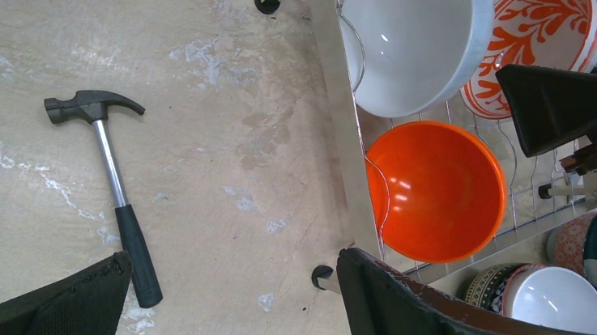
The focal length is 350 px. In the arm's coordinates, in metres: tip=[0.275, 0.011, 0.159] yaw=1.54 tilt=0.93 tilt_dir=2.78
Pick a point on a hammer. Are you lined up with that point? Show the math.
Hammer: pixel (113, 186)
Going straight down, the gripper lands at: (176, 232)
Offset right in the picture ≈ -0.049 m
Offset up in the picture ≈ 0.037 m
Picture right, in the arm's axes = (cos(yaw), sin(yaw)) = (cos(1.54), sin(1.54)) = (0.031, 1.000)
Picture up, in the arm's axes = (-sin(yaw), cos(yaw)) = (-1.000, 0.031)
Move = offset right × picture right + offset up × picture up = -0.049 × (0.031, 1.000) + 0.037 × (-1.000, 0.031) = (-0.039, -0.048) m
Target = tip + move = (0.275, 0.011) + (-0.039, -0.048) = (0.236, -0.037) m
Length of the move = √((-0.039)² + (-0.048)²) = 0.062 m
Lined up (within 0.02 m)? 0.062 ≥ 0.02, so no
